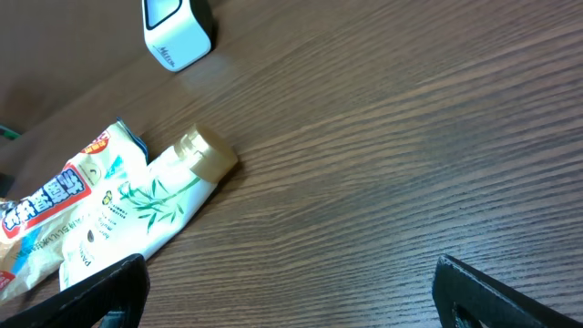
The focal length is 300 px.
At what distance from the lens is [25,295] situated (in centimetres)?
33.5

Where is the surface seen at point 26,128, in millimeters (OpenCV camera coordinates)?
(-775, -102, 865)

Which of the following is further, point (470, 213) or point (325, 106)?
point (325, 106)

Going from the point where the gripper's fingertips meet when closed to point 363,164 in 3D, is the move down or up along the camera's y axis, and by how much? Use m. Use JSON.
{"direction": "up", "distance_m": 0.034}

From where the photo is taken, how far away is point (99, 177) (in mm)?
329

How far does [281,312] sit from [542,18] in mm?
248

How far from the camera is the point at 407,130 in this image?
197mm

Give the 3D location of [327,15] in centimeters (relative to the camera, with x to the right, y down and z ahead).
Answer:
(4.2, -16.3, 32.4)

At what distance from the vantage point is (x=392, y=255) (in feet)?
0.529

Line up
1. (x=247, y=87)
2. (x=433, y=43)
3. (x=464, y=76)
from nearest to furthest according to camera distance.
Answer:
(x=464, y=76), (x=433, y=43), (x=247, y=87)

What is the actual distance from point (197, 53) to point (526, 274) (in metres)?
0.439

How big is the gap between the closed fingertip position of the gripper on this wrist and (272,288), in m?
0.103

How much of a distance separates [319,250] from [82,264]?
20.7 centimetres

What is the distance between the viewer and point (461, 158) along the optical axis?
0.556 ft

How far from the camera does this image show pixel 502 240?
13.9 centimetres

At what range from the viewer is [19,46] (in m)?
0.630

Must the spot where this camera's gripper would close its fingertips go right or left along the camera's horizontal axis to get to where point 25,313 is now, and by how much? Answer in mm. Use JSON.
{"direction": "left", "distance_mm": 53}

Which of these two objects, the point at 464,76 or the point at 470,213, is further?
the point at 464,76

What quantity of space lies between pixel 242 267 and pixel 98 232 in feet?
0.438

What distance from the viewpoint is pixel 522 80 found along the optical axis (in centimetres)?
17.4

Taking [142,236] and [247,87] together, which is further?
[247,87]

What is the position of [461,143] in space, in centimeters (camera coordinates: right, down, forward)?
(10.2, -1.1, 17.4)

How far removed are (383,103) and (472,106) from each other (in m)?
0.058

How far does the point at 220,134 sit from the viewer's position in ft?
1.007

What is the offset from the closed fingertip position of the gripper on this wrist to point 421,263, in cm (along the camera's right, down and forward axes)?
(6.9, 1.8, 5.7)

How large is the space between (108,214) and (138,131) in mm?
206

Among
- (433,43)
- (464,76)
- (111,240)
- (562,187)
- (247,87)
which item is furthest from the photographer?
(247,87)
